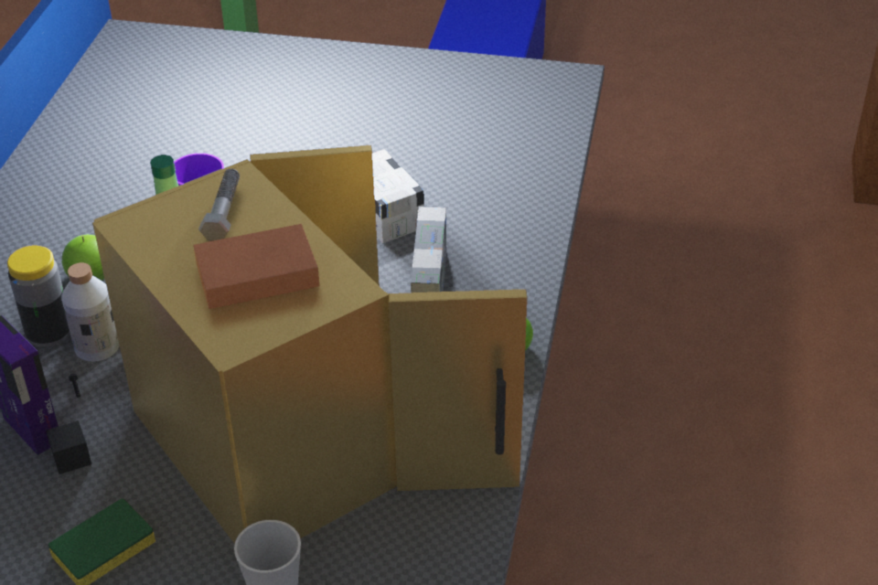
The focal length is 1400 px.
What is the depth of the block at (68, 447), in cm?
176.5
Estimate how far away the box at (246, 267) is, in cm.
154.7
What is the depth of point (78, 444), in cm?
176.7
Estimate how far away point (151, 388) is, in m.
1.738
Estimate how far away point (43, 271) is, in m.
1.881
